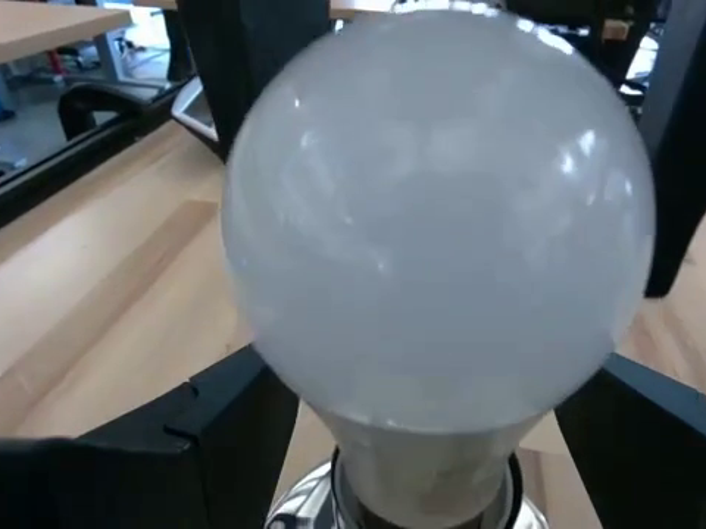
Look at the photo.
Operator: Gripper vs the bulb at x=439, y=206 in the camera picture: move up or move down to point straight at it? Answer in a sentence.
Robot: Camera frame says up.
